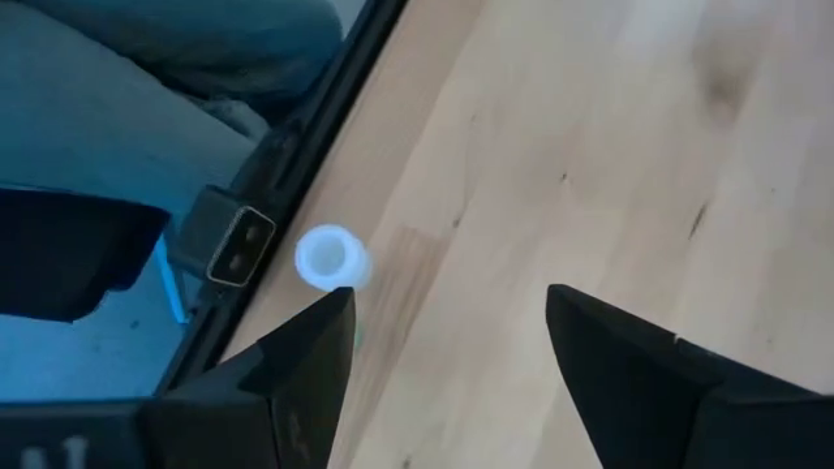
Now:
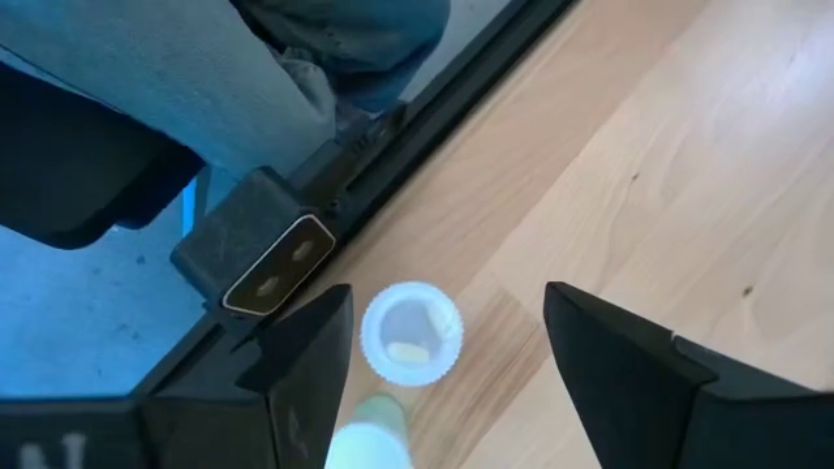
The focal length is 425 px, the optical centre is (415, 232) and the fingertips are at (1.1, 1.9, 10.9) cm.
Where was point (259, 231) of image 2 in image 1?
[219, 225]
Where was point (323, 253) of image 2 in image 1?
[269, 234]
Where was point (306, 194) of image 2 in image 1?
[244, 196]
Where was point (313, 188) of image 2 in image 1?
[248, 191]
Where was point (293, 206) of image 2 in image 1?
[237, 205]
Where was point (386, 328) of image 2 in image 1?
[313, 257]
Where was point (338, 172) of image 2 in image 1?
[261, 177]
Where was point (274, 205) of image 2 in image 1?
[223, 207]
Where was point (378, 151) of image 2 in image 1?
[289, 155]
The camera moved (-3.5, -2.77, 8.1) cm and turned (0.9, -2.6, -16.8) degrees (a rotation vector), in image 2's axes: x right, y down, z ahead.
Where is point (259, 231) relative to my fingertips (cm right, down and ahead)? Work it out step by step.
Match in image 1: (219, 225)
Lens distortion: small
Without the rotation = (219, 225) rotated by (-0.9, 2.6, 16.8) degrees = (251, 179)
Parallax in y = 179 - 231 = -52 px
Pixels from centre = 179 - 232 = -53 px
Depth = (focal length * move down - pixels from centre * move ahead) / parallax = (425 * (-2.77) - (-53) * 8.1) / (-52) = (-1177.25 - (-429.3)) / (-52) = -747.95 / (-52) = 14.4 cm
Right of the camera = (x - centre x) * depth / focal length = (259 - 415) * 14.4 / 425 = -5.3 cm
Down from the camera = (y - centre y) * depth / focal length = (231 - 232) * 14.4 / 425 = 0.0 cm
From the fingertips = (right, down, depth) - fingertips = (-5.3, 0.0, 14.4) - (1.1, 1.9, 10.9) = (-6.4, -1.9, 3.5) cm
Between the fingers? no
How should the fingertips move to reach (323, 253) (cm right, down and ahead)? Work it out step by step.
Match in image 1: (269, 234)
Lens distortion: small
Without the rotation = (269, 234) rotated by (-0.9, 2.6, 16.8) degrees = (295, 202)
Parallax in y = 202 - 253 = -51 px
Pixels from centre = 202 - 232 = -30 px
Depth = (focal length * move down - pixels from centre * move ahead) / parallax = (425 * (-2.77) - (-30) * 8.1) / (-51) = (-1177.25 - (-243)) / (-51) = -934.25 / (-51) = 18.3 cm
Right of the camera = (x - centre x) * depth / focal length = (323 - 415) * 18.3 / 425 = -4.0 cm
Down from the camera = (y - centre y) * depth / focal length = (253 - 232) * 18.3 / 425 = 0.9 cm
From the fingertips = (right, down, depth) - fingertips = (-4.0, 0.9, 18.3) - (1.1, 1.9, 10.9) = (-5.1, -1.0, 7.4) cm
Between the fingers? no
